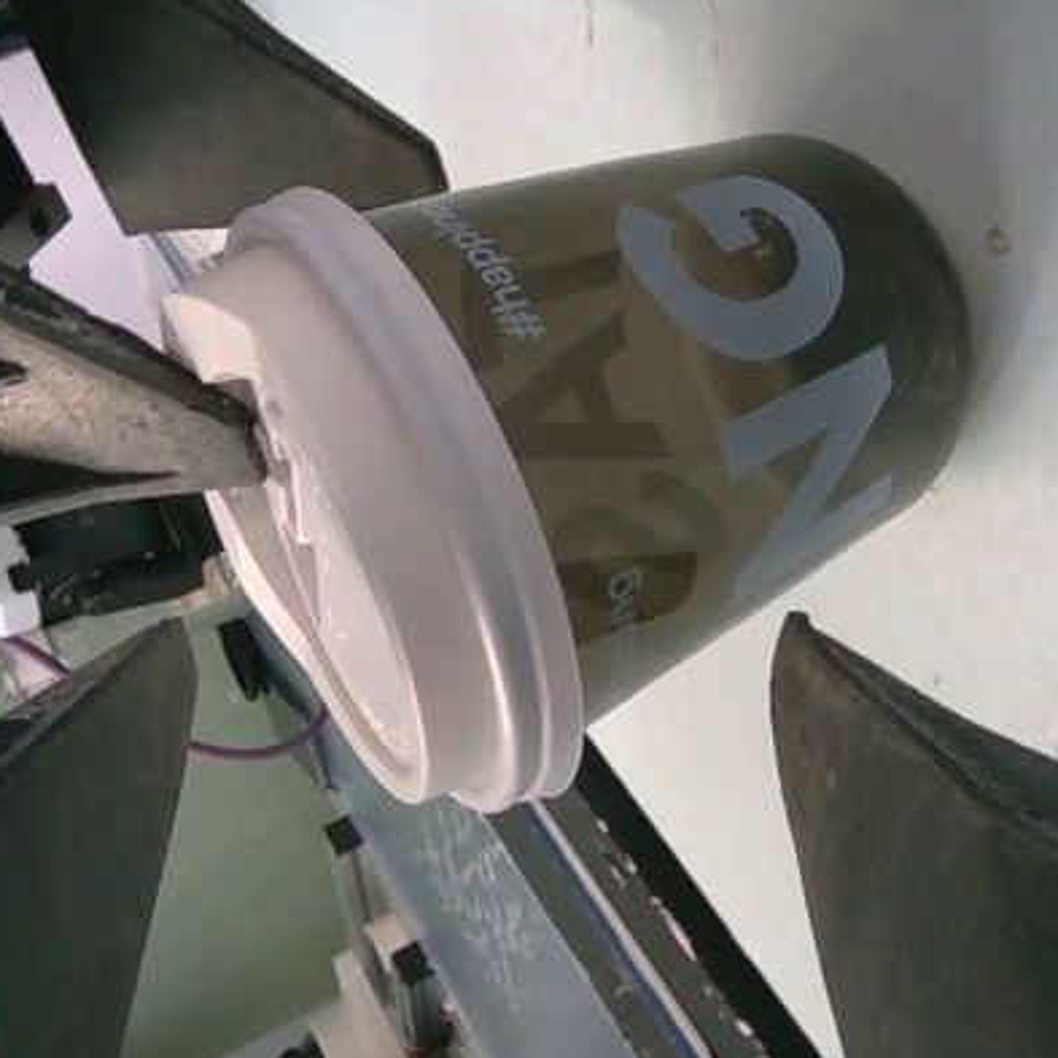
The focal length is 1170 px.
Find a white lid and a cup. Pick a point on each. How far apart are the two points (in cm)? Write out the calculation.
White lid: pixel (383, 537), depth ≈ 12.4 cm
Cup: pixel (596, 375), depth ≈ 13.4 cm
Difference across the image ≈ 3.0 cm
Depth difference = 13.4 - 12.4 = 1.0 cm
Distance = √(difference across the image² + depth difference²) = √(3.0² + 1.0²) = 3.2 cm
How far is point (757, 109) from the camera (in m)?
0.200
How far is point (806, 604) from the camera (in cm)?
24.6
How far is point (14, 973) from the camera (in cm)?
9.1
